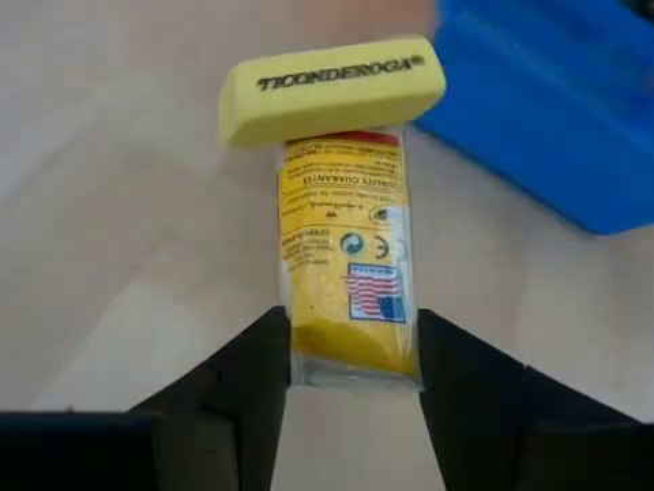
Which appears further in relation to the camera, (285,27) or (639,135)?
(285,27)

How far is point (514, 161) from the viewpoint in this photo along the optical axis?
0.702ft

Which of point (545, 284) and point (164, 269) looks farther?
point (545, 284)

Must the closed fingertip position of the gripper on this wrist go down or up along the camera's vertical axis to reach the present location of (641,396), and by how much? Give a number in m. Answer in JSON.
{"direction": "down", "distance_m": 0.047}

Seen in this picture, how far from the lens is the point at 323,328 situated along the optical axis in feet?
0.352

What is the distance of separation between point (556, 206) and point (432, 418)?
0.578ft

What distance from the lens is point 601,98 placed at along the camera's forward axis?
0.894 ft

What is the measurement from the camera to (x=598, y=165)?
0.199 m

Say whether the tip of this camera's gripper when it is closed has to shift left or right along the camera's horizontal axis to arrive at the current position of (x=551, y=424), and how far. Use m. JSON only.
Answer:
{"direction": "right", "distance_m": 0.023}

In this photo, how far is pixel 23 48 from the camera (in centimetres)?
16.5

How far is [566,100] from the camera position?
0.178m

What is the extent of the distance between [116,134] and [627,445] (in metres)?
0.172

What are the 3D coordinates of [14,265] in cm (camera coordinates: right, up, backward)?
(-9.4, -0.6, -12.7)

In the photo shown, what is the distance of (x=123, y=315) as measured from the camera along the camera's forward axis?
133 millimetres

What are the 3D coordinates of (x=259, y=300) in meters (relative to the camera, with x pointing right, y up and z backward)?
(-0.024, -0.019, -0.153)

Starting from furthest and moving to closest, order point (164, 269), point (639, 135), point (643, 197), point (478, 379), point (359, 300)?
point (643, 197) → point (639, 135) → point (164, 269) → point (359, 300) → point (478, 379)

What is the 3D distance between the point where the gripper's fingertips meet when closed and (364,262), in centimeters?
1.7

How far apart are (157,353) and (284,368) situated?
61mm

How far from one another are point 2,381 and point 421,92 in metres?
0.131

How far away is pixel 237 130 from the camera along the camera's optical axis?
0.359 ft

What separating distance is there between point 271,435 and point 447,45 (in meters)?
0.163

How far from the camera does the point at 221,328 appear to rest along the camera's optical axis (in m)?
0.143

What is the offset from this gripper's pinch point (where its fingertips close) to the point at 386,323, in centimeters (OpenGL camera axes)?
(0.9, 0.1, 0.4)

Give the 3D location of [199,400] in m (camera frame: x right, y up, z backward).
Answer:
(-0.018, -0.022, -0.060)

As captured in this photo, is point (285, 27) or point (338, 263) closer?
point (338, 263)

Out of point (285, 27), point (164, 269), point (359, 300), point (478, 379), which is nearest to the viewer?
point (478, 379)

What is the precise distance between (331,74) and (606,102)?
24.0 cm
